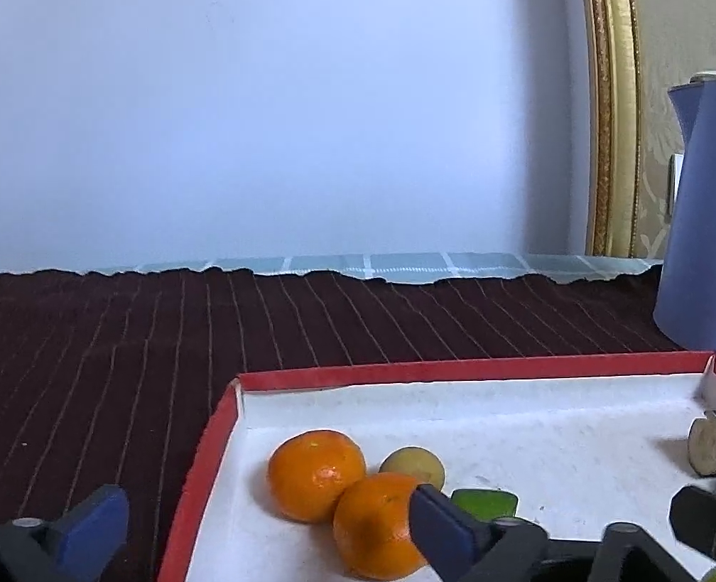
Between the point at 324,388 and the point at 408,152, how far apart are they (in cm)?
59.9

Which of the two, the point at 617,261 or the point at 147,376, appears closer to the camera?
the point at 147,376

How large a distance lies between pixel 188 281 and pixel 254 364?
0.692ft

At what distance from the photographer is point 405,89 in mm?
772

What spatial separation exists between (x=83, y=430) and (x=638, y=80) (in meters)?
0.768

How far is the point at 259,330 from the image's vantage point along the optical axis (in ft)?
1.355

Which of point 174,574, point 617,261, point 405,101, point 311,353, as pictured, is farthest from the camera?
point 405,101

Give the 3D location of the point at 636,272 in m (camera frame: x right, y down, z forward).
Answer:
(0.331, -0.032, 0.570)

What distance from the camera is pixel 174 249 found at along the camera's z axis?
2.902ft

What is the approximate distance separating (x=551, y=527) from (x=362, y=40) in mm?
731

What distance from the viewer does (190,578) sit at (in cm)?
16.1

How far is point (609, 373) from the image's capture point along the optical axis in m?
0.294

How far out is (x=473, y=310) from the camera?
44.6 centimetres

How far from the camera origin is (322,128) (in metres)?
0.802

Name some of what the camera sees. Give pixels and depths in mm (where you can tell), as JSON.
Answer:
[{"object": "cut green lime", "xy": [484, 502]}, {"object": "red-rimmed tray", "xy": [202, 460], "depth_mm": 209}, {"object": "small yellowish fruit", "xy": [413, 465], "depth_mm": 218}, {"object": "dark red striped cloth", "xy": [26, 389], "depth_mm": 320}]

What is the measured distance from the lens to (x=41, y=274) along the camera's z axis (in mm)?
577

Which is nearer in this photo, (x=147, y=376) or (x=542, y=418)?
(x=542, y=418)

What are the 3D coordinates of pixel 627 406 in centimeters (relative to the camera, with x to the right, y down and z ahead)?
(17.1, 6.5, 29.7)
